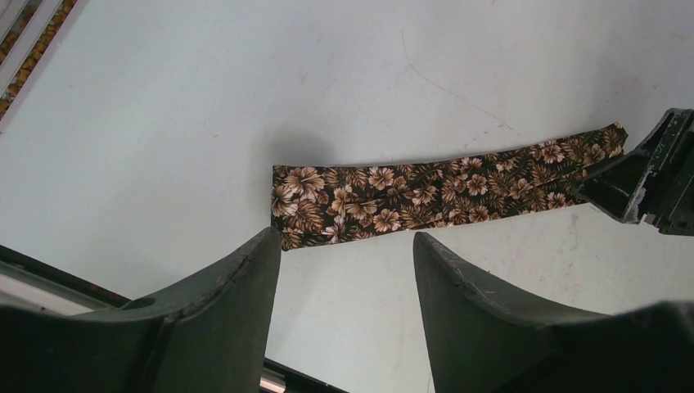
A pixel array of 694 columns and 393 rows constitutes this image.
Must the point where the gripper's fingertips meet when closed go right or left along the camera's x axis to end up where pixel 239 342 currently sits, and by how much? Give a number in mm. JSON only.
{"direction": "left", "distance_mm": 28}

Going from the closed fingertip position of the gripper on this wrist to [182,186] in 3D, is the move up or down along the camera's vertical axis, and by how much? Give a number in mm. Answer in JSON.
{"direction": "up", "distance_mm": 27}

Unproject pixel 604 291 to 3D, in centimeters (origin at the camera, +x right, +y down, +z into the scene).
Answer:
(29.4, 10.9, 40.1)

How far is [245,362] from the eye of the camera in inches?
4.04

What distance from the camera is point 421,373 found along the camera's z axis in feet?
1.15

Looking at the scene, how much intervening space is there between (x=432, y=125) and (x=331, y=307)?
0.654 feet

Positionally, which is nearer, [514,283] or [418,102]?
[418,102]

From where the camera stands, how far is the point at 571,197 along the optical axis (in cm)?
37.9

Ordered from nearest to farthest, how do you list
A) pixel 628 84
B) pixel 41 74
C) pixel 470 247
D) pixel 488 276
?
1. pixel 488 276
2. pixel 41 74
3. pixel 470 247
4. pixel 628 84

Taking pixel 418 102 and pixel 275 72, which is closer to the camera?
pixel 275 72

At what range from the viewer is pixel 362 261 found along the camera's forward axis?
1.091ft

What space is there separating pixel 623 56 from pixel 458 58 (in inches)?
8.25

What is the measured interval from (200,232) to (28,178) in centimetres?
13.1

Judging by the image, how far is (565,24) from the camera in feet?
1.24

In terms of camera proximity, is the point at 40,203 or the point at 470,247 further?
the point at 470,247

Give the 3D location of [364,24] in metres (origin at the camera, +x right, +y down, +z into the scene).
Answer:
(0.014, -0.160, 0.325)

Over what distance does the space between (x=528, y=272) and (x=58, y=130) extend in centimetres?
45.2

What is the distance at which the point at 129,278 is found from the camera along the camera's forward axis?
0.29 m

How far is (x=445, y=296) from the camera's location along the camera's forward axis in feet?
0.33

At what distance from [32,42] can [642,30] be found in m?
0.60

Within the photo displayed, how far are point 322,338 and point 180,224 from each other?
162mm

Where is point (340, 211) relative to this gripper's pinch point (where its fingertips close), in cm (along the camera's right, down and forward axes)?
(-0.4, -0.6, 13.2)

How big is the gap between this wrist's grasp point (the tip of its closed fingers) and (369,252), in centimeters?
18.9

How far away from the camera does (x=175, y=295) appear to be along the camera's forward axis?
0.08m

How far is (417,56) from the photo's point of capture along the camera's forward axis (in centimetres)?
33.8

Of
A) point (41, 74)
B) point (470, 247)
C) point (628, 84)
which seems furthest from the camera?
point (628, 84)

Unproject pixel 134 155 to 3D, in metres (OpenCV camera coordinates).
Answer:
(-0.175, -0.034, 0.284)
